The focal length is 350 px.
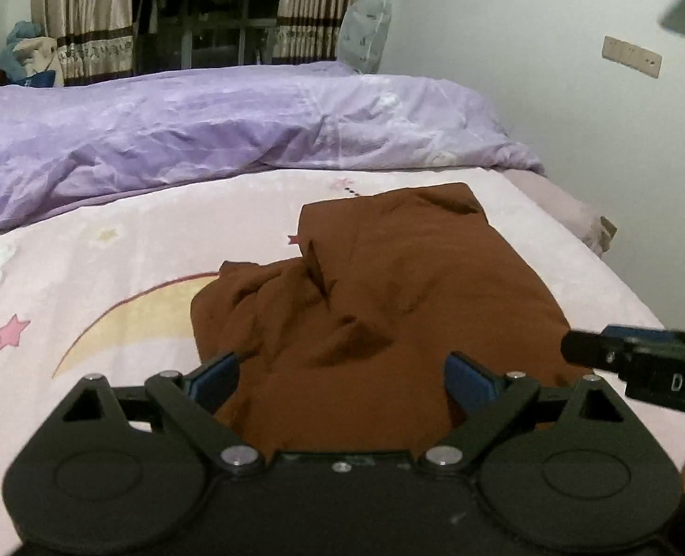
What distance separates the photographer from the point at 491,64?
4.402 ft

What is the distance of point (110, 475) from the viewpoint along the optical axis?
4.6 centimetres

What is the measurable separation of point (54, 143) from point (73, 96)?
0.888 m

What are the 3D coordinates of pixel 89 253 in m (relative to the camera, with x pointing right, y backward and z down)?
(-0.313, -0.350, -0.028)

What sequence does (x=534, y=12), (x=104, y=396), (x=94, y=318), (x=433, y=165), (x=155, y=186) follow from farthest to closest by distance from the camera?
(x=534, y=12)
(x=433, y=165)
(x=155, y=186)
(x=94, y=318)
(x=104, y=396)

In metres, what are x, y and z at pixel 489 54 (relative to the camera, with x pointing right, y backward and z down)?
(0.710, -1.330, -1.071)

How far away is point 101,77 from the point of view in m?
1.572

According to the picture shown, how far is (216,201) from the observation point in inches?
18.39

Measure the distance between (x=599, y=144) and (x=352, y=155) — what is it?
1057 millimetres

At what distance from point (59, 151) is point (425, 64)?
6.523ft

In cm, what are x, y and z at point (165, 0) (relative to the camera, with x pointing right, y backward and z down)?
(-155.8, -202.7, -241.3)

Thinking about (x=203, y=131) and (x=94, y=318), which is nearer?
(x=94, y=318)

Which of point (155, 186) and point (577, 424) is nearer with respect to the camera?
point (577, 424)

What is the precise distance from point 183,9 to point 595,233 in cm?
345.0

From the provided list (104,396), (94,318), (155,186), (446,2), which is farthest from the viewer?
(446,2)

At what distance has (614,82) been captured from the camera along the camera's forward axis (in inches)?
32.33

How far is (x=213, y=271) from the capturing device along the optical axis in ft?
1.166

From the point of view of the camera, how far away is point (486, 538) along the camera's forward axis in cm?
3.8

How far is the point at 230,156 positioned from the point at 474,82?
58.99 inches

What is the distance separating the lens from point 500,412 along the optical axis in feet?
0.245

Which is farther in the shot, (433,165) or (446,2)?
(446,2)

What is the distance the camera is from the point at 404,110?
2.455 feet

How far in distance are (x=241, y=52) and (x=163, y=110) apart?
118.52 inches
